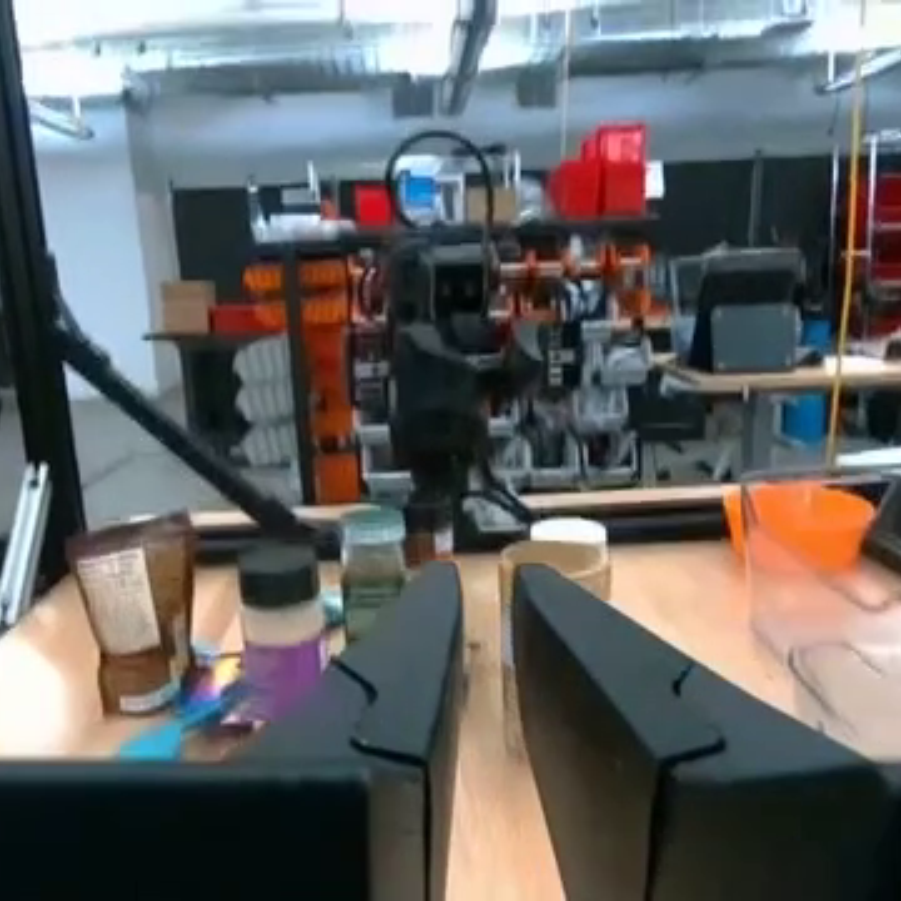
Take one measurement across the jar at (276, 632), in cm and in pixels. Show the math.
True size ≈ 4.1 cm
Edges: (244, 634), (321, 630)
Size in pixels = √((321 − 244)² + (634 − 630)²) = 77 px
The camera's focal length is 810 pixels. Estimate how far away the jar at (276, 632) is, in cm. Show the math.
Depth = focal length × true size / size in pixels = 810 × 4.1 / 77 = 43.1 cm
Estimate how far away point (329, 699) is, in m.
0.068
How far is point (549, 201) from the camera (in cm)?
227.2
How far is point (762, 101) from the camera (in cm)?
455.9
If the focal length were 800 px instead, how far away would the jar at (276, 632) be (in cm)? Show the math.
Depth = focal length × true size / size in pixels = 800 × 4.1 / 77 = 42.6 cm
